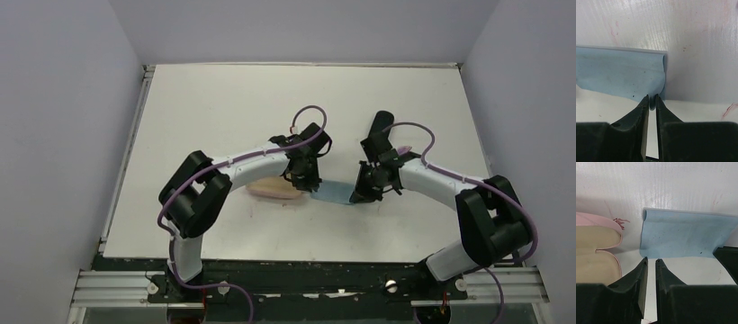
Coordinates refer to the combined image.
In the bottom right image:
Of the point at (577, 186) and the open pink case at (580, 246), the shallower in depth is the point at (577, 186).
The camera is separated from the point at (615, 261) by 14.5 centimeters.
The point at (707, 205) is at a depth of 16.1 centimeters.
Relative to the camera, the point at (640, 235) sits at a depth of 15.6 centimeters.
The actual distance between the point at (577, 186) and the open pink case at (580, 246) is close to 5.6 centimeters.
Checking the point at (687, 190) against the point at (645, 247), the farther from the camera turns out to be the point at (645, 247).
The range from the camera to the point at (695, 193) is 14.8 centimeters.
